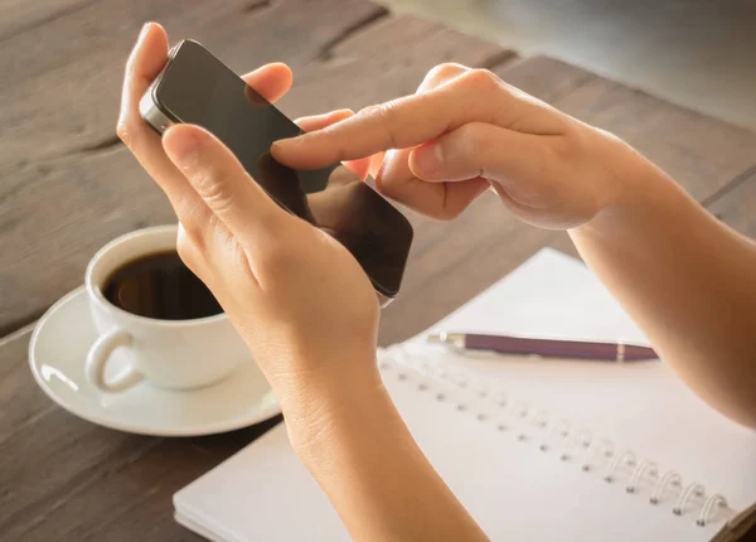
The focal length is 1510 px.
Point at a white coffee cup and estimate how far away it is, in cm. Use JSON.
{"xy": [154, 335], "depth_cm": 70.3}
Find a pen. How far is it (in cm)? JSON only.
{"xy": [546, 347], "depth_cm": 77.0}
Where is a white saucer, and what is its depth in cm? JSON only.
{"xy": [143, 398], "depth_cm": 72.8}
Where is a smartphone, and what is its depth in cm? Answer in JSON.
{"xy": [284, 184], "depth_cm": 64.9}
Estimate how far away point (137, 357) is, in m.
0.721
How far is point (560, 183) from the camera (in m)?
0.697
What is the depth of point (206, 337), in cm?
70.9
